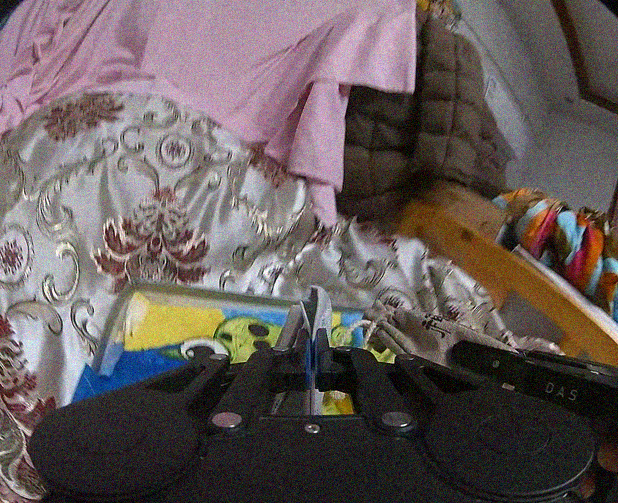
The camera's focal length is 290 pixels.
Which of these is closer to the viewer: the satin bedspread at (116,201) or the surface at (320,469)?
The surface at (320,469).
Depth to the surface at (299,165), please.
Approximately 59.3cm.
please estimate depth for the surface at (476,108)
Approximately 52.0cm.
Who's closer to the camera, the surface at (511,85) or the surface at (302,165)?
The surface at (302,165).
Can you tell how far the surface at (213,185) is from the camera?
Approximately 39.9cm.
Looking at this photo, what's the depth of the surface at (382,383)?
Approximately 7.8cm.
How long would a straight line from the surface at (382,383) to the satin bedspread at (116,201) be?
Approximately 38.3cm.
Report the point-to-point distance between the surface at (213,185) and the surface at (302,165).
Approximately 24.9cm.
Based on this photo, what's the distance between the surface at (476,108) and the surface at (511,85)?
Approximately 168.3cm.
